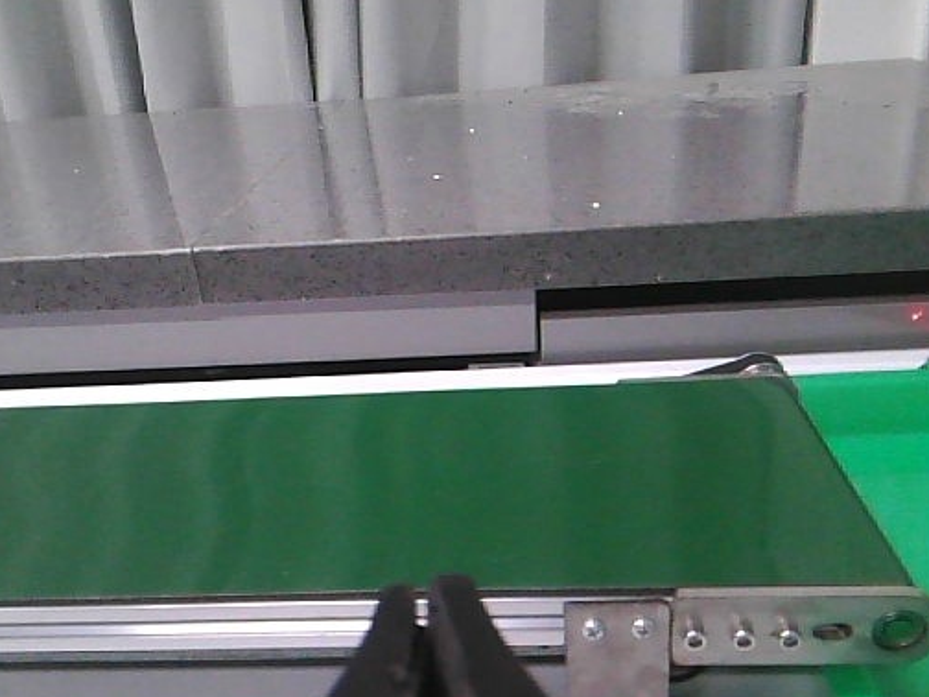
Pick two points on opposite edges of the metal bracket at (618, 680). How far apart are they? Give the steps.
Real size ≈ 3.0 cm
Edge pixels: (568, 680), (668, 680)
Size in pixels = 668 - 568 = 100 px
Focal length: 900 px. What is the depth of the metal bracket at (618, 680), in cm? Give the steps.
Distance from the camera = focal length · real size / size in pixels = 900 · 3.0 / 100 = 27.0 cm
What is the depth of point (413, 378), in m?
0.544
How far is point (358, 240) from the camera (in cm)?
51.1
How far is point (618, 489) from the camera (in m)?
0.318
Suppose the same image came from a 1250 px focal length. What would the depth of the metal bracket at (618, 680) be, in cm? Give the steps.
Distance from the camera = focal length · real size / size in pixels = 1250 · 3.0 / 100 = 37.5 cm
